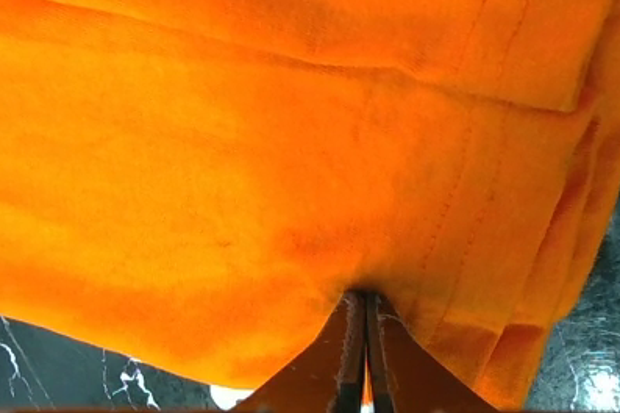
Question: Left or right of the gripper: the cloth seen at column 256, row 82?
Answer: left

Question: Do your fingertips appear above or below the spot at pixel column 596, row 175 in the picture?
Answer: below

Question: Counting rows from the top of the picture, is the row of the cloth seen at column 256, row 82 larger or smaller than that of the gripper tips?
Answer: smaller

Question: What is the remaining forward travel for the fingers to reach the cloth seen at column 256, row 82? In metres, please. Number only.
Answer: 0.026

